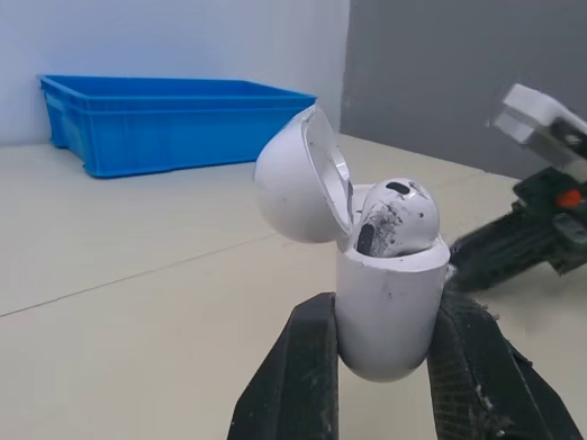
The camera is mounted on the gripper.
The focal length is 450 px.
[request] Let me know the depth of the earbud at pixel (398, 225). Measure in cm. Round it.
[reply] 8cm
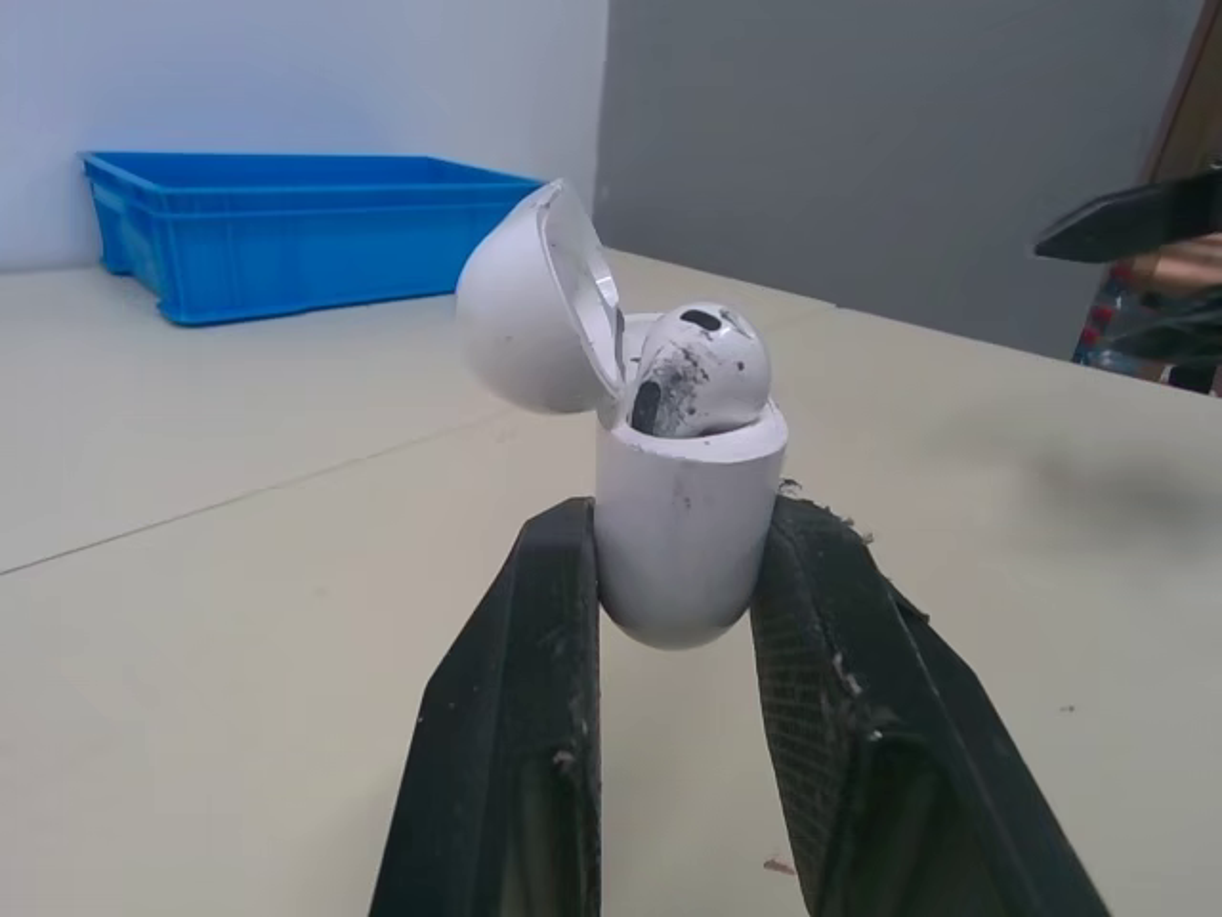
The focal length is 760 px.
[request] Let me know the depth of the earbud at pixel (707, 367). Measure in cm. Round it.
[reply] 7cm
